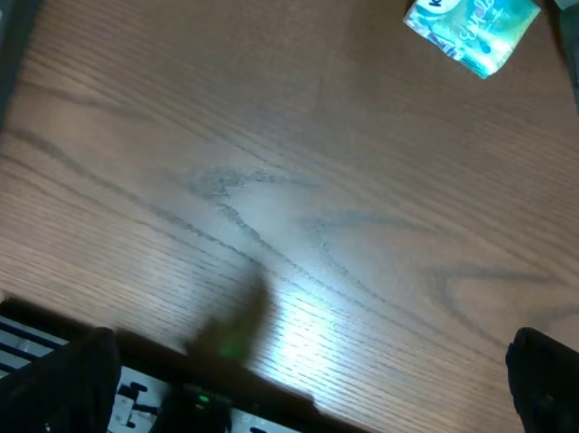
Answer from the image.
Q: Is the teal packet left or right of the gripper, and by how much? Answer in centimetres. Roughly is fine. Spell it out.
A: Eleven centimetres right
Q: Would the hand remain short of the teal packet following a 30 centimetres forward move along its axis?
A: No
